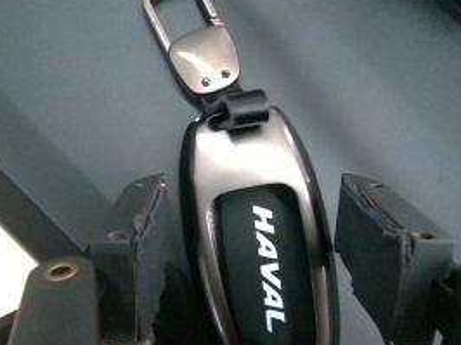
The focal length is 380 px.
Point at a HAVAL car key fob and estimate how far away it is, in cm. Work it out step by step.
Position in the image: (259, 245)
Endpoints: (183, 196), (310, 170)
Size in the image = √((310 - 183)² + (196 - 170)²) = 130 px
Physical size ≈ 3.1 cm
Depth = focal length · physical size / size in the image = 380 · 3.1 / 130 = 9.1 cm
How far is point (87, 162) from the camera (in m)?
0.121
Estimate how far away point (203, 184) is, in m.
0.088
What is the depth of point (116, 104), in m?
0.123
